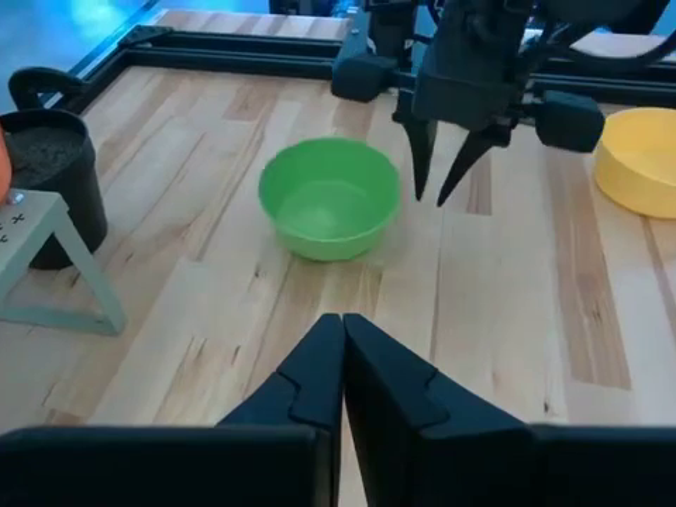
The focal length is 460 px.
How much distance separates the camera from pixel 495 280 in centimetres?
39.0

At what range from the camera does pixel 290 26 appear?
27.97 inches

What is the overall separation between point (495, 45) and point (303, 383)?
0.862 feet

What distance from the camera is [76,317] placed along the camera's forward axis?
1.167 feet

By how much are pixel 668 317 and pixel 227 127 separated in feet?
1.54

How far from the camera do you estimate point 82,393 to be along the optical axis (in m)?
0.31

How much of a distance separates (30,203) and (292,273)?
8.04 inches

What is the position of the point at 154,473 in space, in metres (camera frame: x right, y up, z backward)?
(-0.015, -0.017, -0.035)

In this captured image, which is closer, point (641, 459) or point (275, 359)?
point (641, 459)

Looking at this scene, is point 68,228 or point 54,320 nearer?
point 68,228

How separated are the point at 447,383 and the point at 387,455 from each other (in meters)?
0.01

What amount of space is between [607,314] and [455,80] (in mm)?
227

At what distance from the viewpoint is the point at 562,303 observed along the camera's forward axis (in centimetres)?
37.6

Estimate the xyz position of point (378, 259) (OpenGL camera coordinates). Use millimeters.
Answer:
(34, -6, -403)

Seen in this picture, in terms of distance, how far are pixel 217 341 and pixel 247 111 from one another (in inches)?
12.88

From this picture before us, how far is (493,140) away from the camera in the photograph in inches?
12.98

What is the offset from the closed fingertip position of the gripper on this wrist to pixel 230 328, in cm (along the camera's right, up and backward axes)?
(-8.7, -3.9, -24.4)

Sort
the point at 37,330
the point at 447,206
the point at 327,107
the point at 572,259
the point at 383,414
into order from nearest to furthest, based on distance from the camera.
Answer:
the point at 383,414
the point at 37,330
the point at 572,259
the point at 447,206
the point at 327,107

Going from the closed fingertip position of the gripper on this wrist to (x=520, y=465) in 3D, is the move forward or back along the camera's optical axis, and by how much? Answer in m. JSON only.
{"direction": "back", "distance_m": 0.073}

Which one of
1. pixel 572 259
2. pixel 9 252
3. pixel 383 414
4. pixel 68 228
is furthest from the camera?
pixel 572 259

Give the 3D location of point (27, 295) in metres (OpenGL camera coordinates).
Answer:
(-0.269, -0.036, -0.371)

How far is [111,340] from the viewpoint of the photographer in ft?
1.13

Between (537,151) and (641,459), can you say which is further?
(537,151)

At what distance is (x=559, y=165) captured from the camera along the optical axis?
19.46 inches

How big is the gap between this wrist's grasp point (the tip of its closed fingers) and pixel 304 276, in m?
0.28

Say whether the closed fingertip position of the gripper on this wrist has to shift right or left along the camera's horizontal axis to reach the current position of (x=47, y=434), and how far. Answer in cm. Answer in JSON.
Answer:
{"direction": "left", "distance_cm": 2.4}

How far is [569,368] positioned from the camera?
1.108 feet
